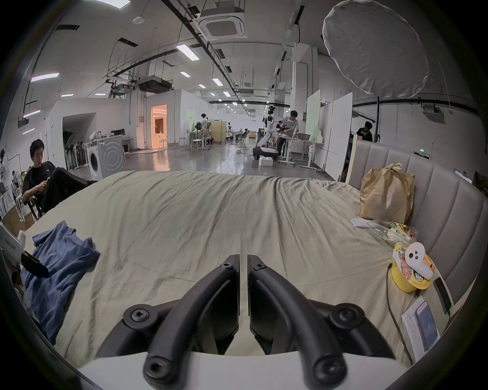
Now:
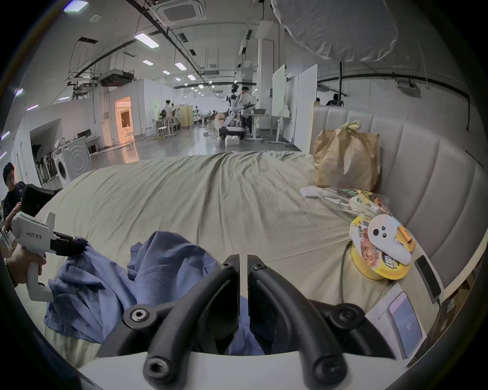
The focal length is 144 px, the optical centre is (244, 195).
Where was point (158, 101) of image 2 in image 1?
[193, 113]
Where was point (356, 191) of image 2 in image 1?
[395, 224]
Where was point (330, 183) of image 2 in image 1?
[373, 216]
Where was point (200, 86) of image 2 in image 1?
[234, 103]
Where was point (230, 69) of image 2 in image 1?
[264, 89]
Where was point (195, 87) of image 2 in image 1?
[228, 104]
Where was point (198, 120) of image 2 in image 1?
[230, 137]
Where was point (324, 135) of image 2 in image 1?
[372, 173]
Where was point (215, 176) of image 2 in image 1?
[277, 200]
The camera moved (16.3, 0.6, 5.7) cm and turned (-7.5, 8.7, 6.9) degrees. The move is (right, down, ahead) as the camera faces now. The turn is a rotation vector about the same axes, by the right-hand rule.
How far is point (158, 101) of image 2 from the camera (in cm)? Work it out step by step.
Same point in image 1: (193, 113)
Lens distortion: too large to triangulate
Depth by eye ≈ 504.0 cm
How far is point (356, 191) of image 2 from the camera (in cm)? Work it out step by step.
Same point in image 1: (395, 224)
Lens distortion: too large to triangulate
Depth by eye ≈ 35.3 cm
